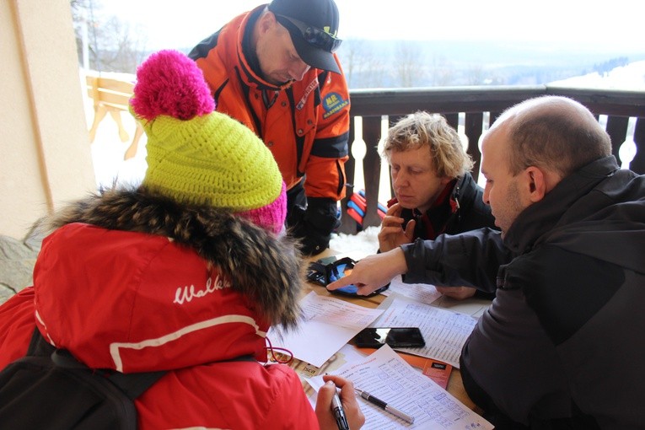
**how long is the black smartphone at 389,337 actually, not in the image
(Unit: inches)**
4.9 inches end to end.

**How long does the pink knit hat with pompom at 202,146 measure from end to end? (Unit: inches)**
About 11.1 inches.

**how wide the black pen at 384,405 is? (Unit: inches)**
That'd be about 0.4 inches.

